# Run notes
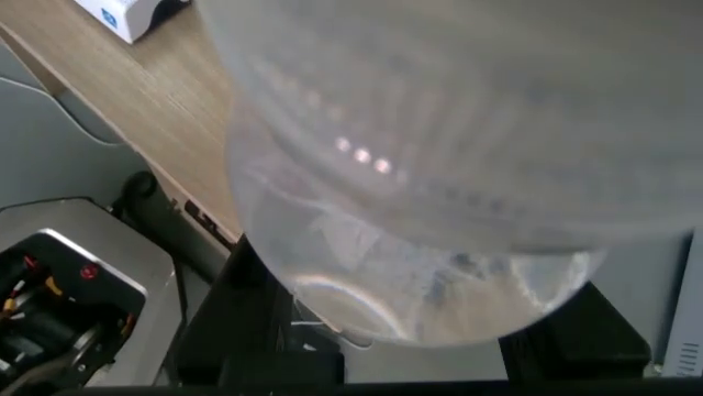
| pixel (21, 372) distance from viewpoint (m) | 0.703 |
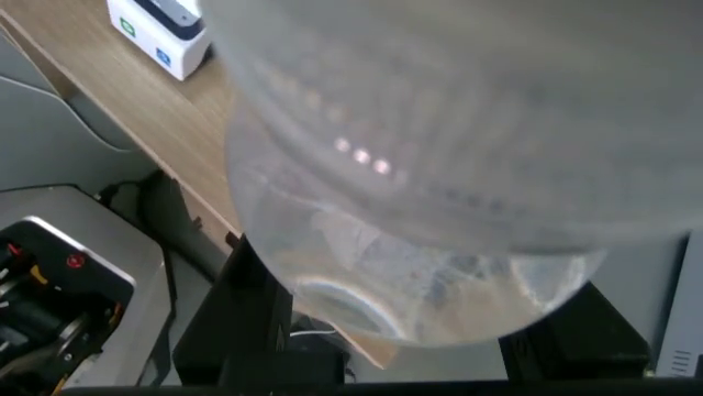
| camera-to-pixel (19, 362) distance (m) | 0.694 |
